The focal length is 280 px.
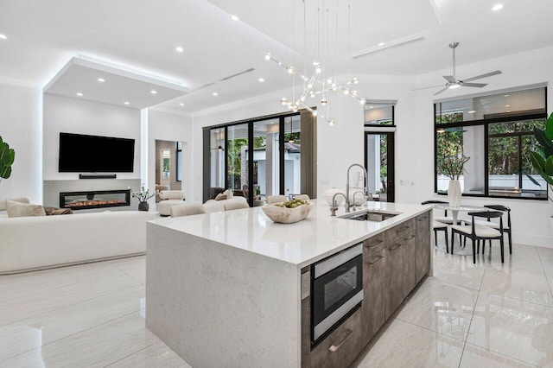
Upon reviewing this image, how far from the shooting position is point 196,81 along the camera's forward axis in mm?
6402

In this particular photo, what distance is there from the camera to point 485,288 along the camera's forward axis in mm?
3002

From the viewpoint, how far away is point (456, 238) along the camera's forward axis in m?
5.32

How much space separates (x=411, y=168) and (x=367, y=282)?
480 cm

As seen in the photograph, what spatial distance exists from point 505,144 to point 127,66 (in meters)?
7.31

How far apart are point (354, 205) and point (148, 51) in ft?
14.1

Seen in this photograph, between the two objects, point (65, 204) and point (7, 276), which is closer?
point (7, 276)

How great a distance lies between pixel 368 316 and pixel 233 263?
102cm

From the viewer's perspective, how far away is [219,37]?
4316 mm

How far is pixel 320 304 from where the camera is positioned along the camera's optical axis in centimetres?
137

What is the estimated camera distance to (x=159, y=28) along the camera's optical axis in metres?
4.02

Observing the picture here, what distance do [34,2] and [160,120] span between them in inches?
206

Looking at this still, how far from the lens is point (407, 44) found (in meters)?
4.48

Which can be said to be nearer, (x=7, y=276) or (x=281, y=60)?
(x=7, y=276)

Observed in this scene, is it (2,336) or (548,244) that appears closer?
(2,336)

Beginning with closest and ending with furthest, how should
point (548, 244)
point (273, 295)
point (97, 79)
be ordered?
1. point (273, 295)
2. point (548, 244)
3. point (97, 79)

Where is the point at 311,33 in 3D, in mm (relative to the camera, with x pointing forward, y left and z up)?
(3980, -498, 2146)

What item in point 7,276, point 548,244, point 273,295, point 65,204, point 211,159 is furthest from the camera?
point 211,159

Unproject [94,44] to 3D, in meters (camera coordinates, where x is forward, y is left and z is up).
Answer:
(4.53, 2.94, 2.26)

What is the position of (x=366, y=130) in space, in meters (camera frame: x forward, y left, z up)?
(6.01, -1.94, 1.16)

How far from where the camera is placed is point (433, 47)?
4.62m

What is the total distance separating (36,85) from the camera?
6.43m

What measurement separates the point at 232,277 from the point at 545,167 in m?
4.51
